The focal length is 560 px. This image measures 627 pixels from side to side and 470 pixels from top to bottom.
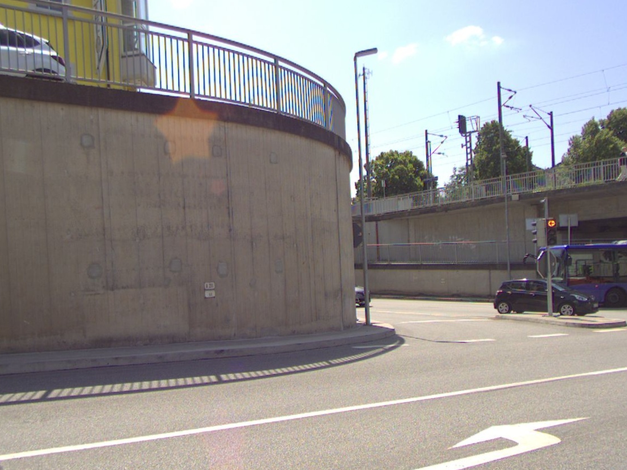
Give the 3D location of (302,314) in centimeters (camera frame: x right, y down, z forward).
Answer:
(-28, 175, 1276)

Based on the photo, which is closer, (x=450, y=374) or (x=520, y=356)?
(x=450, y=374)

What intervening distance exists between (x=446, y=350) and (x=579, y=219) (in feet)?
109

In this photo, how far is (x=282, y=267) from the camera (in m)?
12.2

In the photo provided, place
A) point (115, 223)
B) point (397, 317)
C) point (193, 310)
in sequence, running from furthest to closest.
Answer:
point (397, 317), point (193, 310), point (115, 223)

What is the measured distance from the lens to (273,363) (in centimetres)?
880

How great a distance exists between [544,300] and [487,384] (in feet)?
47.0

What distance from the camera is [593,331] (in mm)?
15464

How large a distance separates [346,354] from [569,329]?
8.44 m

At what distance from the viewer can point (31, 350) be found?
8.30 m

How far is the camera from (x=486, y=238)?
3937 cm

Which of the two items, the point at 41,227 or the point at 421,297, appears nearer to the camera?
the point at 41,227

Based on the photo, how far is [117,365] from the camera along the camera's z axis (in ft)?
26.5

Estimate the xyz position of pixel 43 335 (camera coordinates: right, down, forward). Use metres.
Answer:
(-4.42, 1.57, 8.49)

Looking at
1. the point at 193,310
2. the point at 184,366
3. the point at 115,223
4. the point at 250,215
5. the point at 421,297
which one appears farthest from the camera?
the point at 421,297

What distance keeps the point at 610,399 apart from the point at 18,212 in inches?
340

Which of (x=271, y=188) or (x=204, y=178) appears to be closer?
(x=204, y=178)

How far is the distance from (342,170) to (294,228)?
3.77 metres

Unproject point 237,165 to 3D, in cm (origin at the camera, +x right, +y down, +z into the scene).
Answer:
(-155, -136, 1132)

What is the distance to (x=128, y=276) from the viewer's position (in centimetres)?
954

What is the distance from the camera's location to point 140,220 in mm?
9763

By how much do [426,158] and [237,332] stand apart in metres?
45.9

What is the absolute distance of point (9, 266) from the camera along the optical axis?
324 inches
